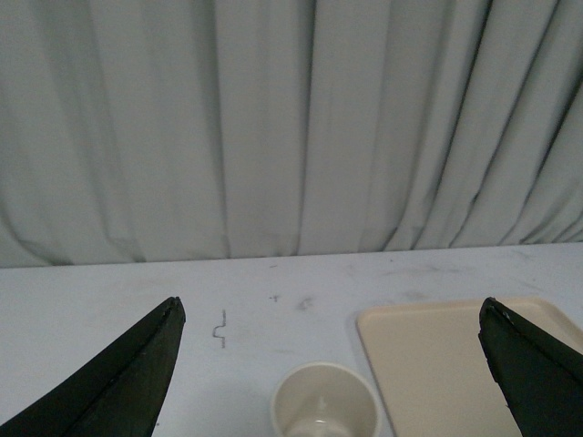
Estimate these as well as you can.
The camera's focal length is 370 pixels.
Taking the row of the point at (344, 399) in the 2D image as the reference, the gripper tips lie above it.
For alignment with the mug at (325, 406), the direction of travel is right.
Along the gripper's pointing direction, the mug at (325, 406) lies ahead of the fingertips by 15cm.
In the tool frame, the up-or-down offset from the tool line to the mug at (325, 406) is 28cm down.
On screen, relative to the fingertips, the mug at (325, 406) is lower.
